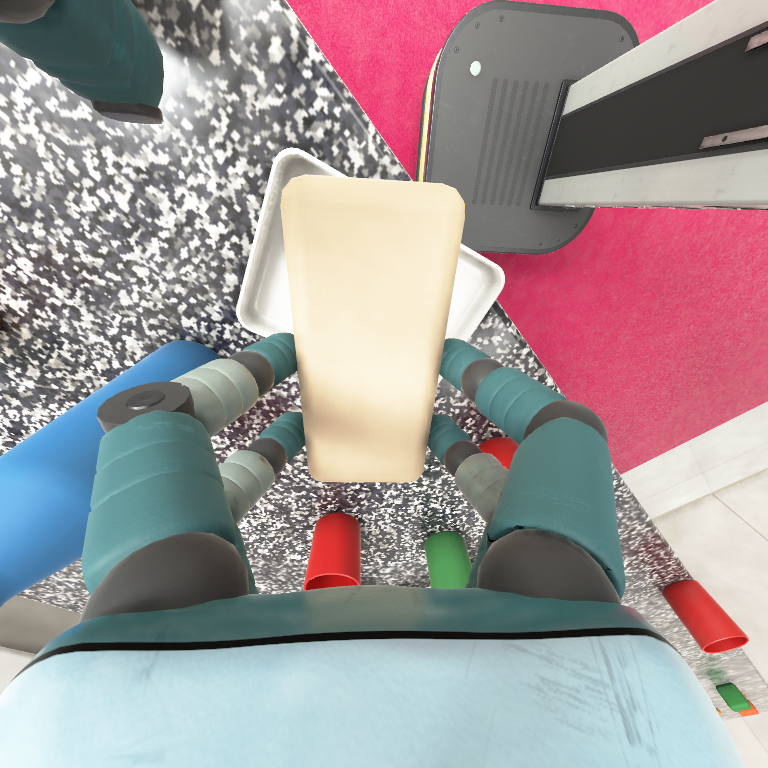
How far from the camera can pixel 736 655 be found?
762 mm

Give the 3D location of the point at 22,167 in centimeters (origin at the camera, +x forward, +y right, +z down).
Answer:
(20.0, -24.3, -14.6)

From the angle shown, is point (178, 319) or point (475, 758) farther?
point (178, 319)

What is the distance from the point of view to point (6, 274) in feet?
0.766

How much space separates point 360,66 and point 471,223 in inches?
19.25

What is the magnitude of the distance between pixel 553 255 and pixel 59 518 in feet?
4.054

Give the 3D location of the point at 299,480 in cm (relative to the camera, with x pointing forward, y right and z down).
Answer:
(36.6, -10.4, 11.8)

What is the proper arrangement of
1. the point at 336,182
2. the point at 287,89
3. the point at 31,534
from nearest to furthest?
the point at 336,182
the point at 31,534
the point at 287,89

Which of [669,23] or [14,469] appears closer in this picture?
[14,469]

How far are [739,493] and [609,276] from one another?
5.523 feet

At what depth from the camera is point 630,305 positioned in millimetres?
1111

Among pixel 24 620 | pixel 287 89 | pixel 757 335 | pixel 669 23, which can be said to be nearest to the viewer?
pixel 287 89

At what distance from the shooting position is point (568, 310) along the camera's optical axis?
111.0cm

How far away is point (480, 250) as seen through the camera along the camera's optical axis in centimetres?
78.1

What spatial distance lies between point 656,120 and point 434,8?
65.1 centimetres

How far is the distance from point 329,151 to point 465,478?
0.738 ft

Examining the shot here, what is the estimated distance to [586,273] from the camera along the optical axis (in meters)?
1.043

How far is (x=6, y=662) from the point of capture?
47.3 cm

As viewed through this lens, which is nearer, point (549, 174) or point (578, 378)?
point (549, 174)

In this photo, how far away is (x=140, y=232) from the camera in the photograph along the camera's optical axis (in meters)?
0.223

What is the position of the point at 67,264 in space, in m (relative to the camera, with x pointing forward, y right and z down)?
(0.232, -0.246, -0.093)

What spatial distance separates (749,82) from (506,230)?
45.1 cm

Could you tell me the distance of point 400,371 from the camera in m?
0.107
